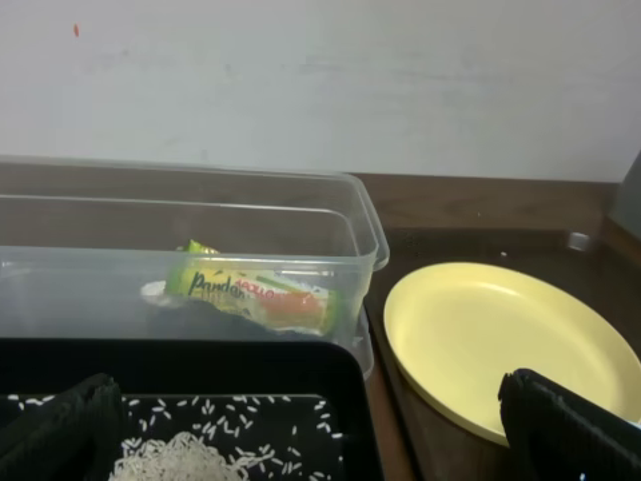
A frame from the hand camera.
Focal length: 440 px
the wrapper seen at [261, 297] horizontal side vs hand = Left
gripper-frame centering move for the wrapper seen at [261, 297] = Left 29 millimeters, then down 75 millimeters
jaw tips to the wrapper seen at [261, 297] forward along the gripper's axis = 152 millimeters
